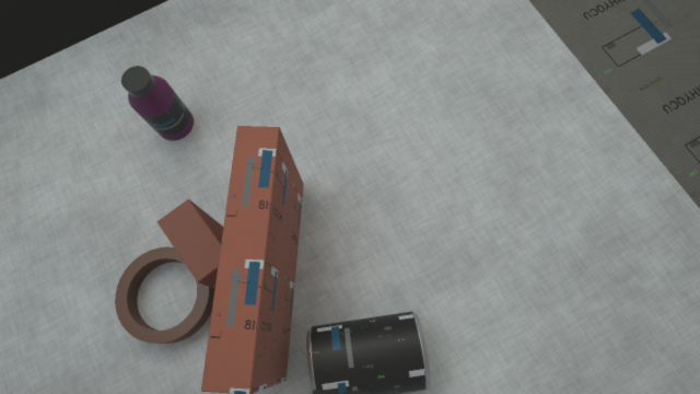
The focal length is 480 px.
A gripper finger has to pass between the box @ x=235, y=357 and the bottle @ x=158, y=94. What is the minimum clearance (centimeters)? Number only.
12.6
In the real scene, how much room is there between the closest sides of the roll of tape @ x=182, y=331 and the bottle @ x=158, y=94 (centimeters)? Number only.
13.8
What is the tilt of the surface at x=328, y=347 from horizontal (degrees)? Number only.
23
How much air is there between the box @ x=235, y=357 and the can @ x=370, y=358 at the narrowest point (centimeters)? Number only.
2.4
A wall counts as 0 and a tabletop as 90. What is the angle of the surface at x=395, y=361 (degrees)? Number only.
80
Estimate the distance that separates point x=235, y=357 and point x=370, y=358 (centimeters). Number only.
13.0
